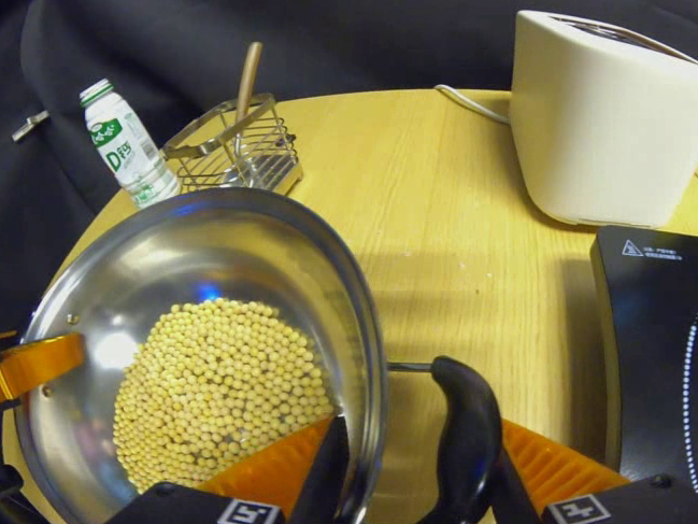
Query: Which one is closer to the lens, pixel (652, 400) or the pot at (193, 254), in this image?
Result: Pixel (652, 400).
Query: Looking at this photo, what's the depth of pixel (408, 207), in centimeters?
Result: Approximately 28.2 centimeters.
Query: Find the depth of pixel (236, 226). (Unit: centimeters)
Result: Approximately 20.3 centimeters.
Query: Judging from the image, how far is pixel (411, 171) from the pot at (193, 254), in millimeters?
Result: Approximately 209 millimeters.
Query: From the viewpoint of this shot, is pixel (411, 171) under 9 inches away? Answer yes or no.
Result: No.
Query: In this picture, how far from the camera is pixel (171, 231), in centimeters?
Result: Approximately 21.4 centimeters.
